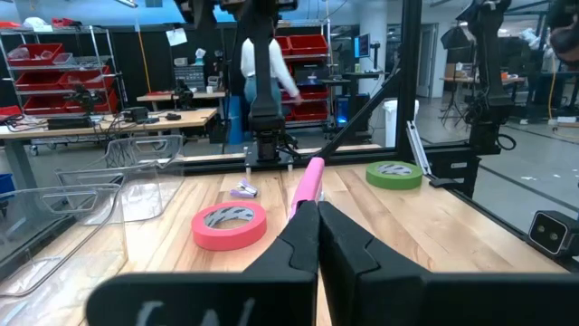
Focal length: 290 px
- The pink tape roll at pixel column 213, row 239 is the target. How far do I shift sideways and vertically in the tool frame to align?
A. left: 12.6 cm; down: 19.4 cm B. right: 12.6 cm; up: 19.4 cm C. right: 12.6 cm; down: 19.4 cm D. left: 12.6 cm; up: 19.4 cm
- A. left: 12.6 cm; down: 19.4 cm
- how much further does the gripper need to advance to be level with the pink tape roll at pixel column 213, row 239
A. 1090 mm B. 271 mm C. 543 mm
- B. 271 mm
